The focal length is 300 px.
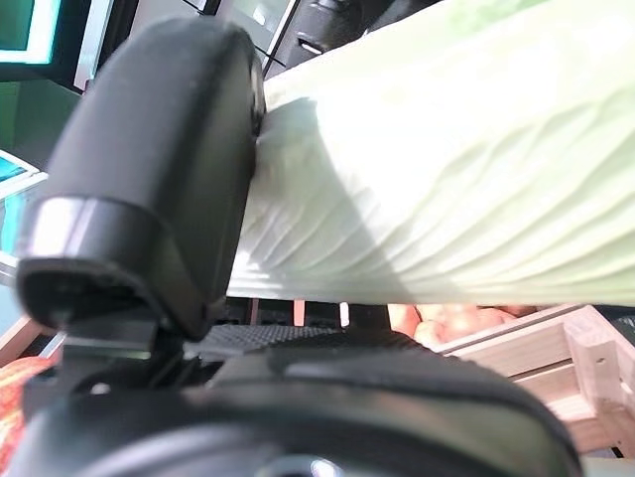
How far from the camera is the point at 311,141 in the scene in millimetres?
86

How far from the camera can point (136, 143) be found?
0.054 m

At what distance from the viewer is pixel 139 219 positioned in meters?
0.049

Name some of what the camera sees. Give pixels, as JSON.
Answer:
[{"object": "cabbage", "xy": [437, 189]}]

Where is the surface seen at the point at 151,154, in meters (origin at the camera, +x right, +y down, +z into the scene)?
(-0.025, -0.015, 0.054)

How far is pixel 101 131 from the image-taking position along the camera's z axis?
0.181ft

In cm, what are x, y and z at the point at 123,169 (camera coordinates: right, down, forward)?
(-2.9, -1.2, 5.2)

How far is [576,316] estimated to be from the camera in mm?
287

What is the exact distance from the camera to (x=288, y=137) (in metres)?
0.087

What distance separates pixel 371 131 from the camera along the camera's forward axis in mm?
83

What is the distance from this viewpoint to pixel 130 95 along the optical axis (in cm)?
5.9
